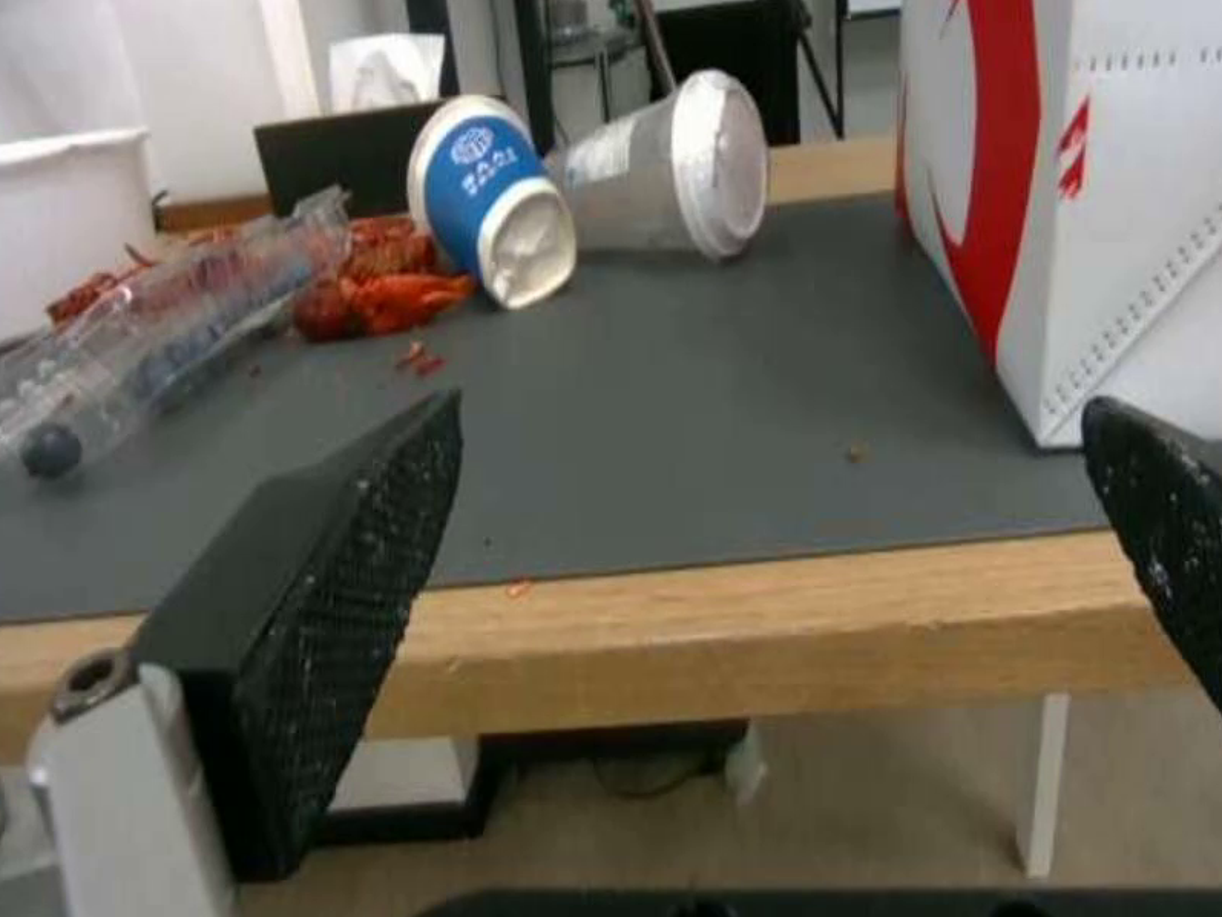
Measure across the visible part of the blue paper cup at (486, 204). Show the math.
Actual size ~ 8.7 cm
Edge pixels: (433, 235), (547, 171)
Size in the image = sqrt((547 - 433)**2 + (235 - 171)**2) = 131 px
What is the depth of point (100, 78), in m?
0.833
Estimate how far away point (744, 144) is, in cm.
47.5
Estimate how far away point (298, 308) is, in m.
0.434
